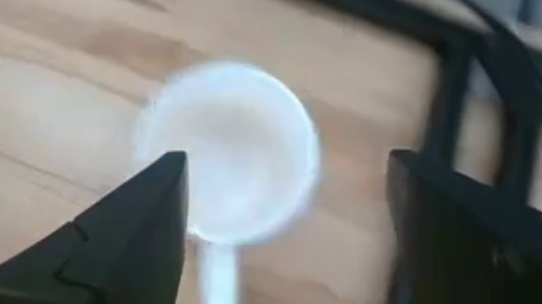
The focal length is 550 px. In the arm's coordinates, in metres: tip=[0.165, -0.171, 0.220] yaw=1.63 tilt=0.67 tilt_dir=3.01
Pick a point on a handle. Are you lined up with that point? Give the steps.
Handle: at (218, 257)
Going straight down, the gripper lands at: (196, 219)
Error right in the picture ≈ 0.014 m
Error up in the picture ≈ -0.023 m
Picture right, in the arm's axes = (cos(yaw), sin(yaw)) = (cos(1.63), sin(1.63)) = (-0.059, 0.998)
Picture up, in the arm's axes = (-sin(yaw), cos(yaw)) = (-0.998, -0.059)
Move = error right × picture right + error up × picture up = 0.014 × (-0.059, 0.998) + (-0.023) × (-0.998, -0.059) = (0.022, 0.015) m
Target = tip + move = (0.165, -0.171) + (0.022, 0.015) = (0.187, -0.156) m
Length of the move = √(0.022² + 0.015²) = 0.027 m
Lined up (within 0.02 m)? 0.027 ≥ 0.02, so no
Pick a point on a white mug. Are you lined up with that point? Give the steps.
White mug: at (225, 115)
Going straight down, the gripper lands at: (196, 219)
Error right in the picture ≈ 0.009 m
Error up in the picture ≈ 0.051 m
Picture right, in the arm's axes = (cos(yaw), sin(yaw)) = (cos(1.63), sin(1.63)) = (-0.059, 0.998)
Picture up, in the arm's axes = (-sin(yaw), cos(yaw)) = (-0.998, -0.059)
Move = error right × picture right + error up × picture up = 0.009 × (-0.059, 0.998) + 0.051 × (-0.998, -0.059) = (-0.051, 0.006) m
Target = tip + move = (0.165, -0.171) + (-0.051, 0.006) = (0.114, -0.165) m
Length of the move = √((-0.051)² + 0.006²) = 0.051 m
Lined up (within 0.02 m)? 0.051 ≥ 0.02, so no
